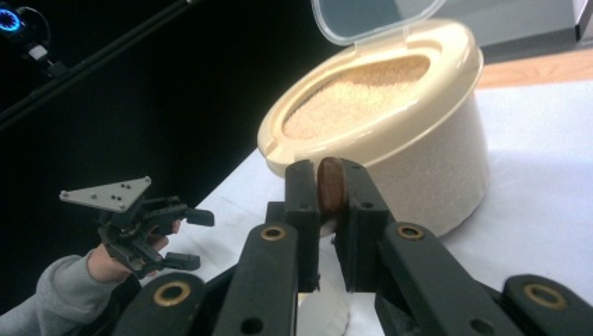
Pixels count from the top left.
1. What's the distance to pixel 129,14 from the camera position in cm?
104 cm
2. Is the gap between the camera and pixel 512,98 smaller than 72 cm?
yep
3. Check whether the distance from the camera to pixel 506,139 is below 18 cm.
nope
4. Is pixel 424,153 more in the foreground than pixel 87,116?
yep
